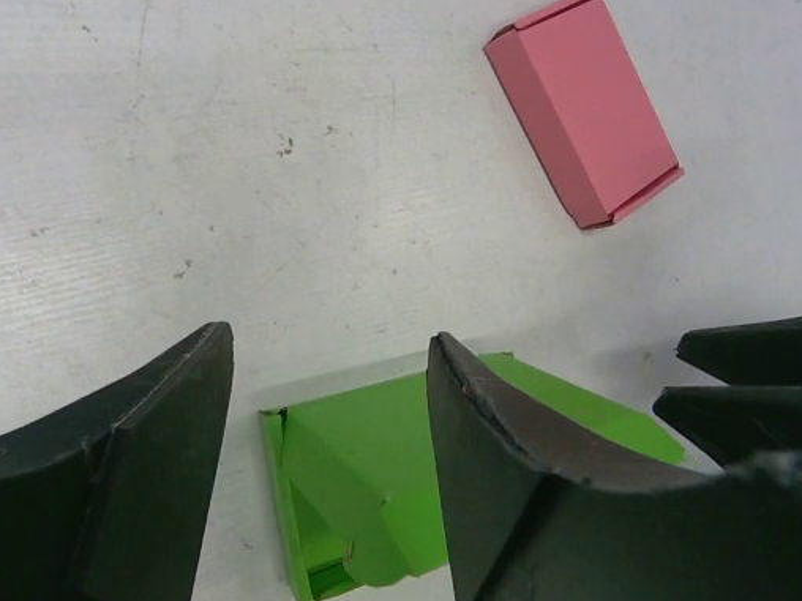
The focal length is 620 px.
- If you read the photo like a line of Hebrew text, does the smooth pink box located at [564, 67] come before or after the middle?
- before
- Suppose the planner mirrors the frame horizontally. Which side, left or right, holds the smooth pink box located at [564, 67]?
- left
